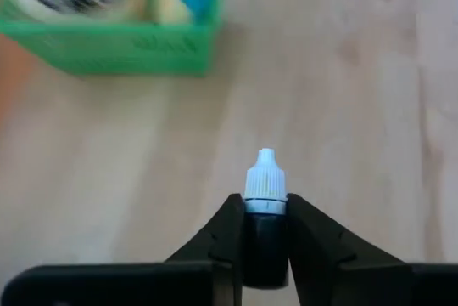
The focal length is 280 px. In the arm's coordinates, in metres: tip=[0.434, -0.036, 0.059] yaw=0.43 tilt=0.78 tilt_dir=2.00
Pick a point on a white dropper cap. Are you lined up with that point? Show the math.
White dropper cap: at (265, 173)
Where the gripper would land if it went straight down: (262, 204)
Offset right in the picture: about 0.000 m
Offset up in the picture: about 0.007 m
Picture right, in the arm's axes = (cos(yaw), sin(yaw)) = (cos(0.43), sin(0.43)) = (0.909, 0.417)
Picture up, in the arm's axes = (-sin(yaw), cos(yaw)) = (-0.417, 0.909)
Move = offset right * picture right + offset up * picture up = 0.000 * (0.909, 0.417) + 0.007 * (-0.417, 0.909) = (-0.003, 0.006) m
Goal = tip + move = (0.434, -0.036) + (-0.003, 0.006) = (0.431, -0.030) m
Distance to move = sqrt((-0.003)^2 + 0.006^2) = 0.007 m
Lined up (within 0.02 m)? 0.007 < 0.02, so yes
